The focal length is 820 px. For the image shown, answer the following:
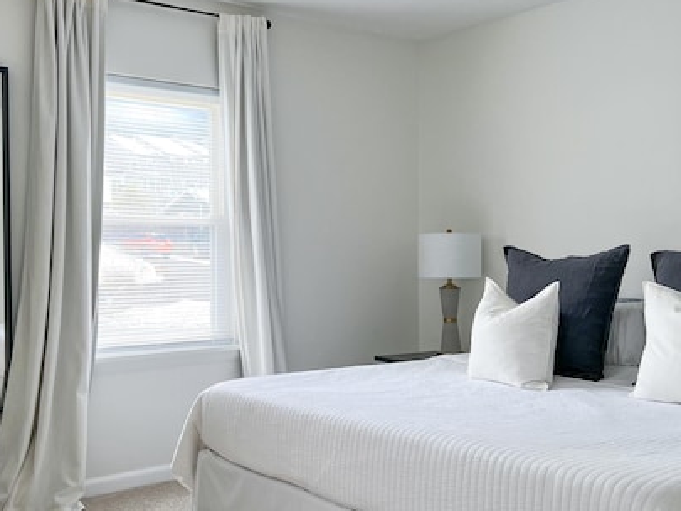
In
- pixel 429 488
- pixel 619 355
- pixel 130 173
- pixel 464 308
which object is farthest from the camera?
pixel 464 308

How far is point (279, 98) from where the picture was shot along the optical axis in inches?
176

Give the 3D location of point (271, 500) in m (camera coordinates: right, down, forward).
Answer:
(-0.24, 0.85, 2.81)

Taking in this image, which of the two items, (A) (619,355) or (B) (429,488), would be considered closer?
(B) (429,488)

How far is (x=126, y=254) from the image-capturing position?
4020 mm

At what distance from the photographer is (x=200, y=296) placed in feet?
14.0

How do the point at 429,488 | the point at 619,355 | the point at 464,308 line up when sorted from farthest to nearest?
the point at 464,308 → the point at 619,355 → the point at 429,488

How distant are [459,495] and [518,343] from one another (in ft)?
3.73

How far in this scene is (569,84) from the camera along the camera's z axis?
13.9ft

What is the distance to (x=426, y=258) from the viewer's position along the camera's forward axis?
447cm

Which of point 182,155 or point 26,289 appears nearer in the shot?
point 26,289

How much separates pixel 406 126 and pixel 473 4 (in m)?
0.94

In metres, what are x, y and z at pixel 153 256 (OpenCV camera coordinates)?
(-0.95, 0.00, 4.11)

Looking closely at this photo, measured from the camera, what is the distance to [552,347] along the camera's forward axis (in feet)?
10.6

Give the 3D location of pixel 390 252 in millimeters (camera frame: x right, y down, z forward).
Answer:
(305, -14, 5012)

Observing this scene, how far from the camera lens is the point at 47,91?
360cm

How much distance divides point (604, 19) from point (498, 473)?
2.77 metres

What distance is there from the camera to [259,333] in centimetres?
422

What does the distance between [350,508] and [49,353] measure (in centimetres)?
171

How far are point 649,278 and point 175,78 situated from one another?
2486mm

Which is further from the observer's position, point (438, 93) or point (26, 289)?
point (438, 93)

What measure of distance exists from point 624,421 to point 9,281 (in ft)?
8.46

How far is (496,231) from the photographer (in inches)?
182
